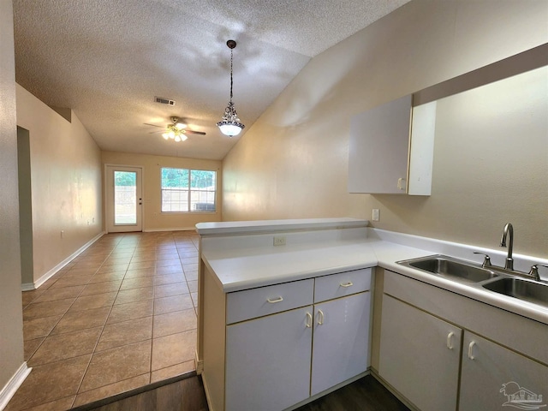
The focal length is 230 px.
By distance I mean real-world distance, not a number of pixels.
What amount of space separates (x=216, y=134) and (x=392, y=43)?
4.60 meters

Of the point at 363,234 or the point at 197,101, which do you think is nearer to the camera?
the point at 363,234

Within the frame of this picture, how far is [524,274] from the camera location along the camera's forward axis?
4.23 feet

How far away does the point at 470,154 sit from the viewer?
1.60 metres

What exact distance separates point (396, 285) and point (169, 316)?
7.05 feet

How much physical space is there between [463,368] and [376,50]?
2.64 meters

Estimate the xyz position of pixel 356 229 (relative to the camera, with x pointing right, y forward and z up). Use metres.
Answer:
(0.83, 2.29, -0.24)

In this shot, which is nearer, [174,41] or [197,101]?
[174,41]

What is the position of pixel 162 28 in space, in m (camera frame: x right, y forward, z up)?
(-1.31, 2.68, 2.07)

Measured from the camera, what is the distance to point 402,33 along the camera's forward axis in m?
2.05

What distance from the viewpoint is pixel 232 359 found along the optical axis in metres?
1.10

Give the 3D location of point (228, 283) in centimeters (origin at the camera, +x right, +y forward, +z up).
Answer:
(-21, 106, -36)

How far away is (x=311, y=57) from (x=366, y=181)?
2.28m

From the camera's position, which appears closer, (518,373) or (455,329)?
(518,373)

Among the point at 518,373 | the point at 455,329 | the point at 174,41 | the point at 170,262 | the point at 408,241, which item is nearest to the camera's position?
the point at 518,373

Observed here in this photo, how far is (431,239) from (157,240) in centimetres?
596

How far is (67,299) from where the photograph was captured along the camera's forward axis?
2.61m

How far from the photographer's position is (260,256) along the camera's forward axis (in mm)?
1515

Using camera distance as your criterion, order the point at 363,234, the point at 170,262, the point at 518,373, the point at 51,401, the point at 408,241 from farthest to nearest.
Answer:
1. the point at 170,262
2. the point at 363,234
3. the point at 408,241
4. the point at 51,401
5. the point at 518,373

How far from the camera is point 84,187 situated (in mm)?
4898

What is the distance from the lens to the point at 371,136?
196 cm

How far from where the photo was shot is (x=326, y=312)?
53.5 inches

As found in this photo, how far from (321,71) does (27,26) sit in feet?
11.2
